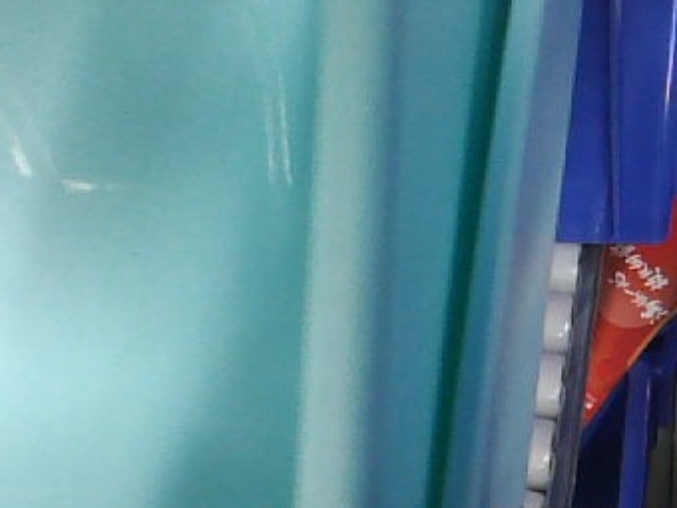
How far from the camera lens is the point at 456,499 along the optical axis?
9.2cm

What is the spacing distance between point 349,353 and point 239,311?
13.9 cm

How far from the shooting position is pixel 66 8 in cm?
22.7

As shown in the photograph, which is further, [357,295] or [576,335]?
[576,335]

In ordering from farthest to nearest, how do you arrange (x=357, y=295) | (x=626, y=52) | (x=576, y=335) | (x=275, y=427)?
1. (x=576, y=335)
2. (x=626, y=52)
3. (x=275, y=427)
4. (x=357, y=295)

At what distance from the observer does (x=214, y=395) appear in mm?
216

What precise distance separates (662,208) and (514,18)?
354 mm

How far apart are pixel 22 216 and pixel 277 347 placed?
6.4cm

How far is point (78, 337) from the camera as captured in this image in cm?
21.9

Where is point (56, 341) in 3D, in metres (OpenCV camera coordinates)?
(-0.061, 0.019, 0.220)

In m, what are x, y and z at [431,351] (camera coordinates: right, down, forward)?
(0.009, 0.009, 0.094)

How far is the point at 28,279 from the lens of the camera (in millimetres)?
223

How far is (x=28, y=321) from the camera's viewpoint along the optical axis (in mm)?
221

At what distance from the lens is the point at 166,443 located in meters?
0.215

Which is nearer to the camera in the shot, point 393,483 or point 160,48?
point 393,483

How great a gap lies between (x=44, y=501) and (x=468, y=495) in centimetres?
14.7

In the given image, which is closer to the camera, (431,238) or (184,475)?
(431,238)

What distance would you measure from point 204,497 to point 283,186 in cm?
6.9

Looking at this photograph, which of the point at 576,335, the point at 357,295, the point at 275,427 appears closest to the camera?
the point at 357,295

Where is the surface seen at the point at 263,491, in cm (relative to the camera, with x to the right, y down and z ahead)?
(-1.6, 5.1, 21.0)

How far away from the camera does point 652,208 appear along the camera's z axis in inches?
17.32

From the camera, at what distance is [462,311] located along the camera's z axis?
0.323 ft

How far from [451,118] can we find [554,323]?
0.413 metres
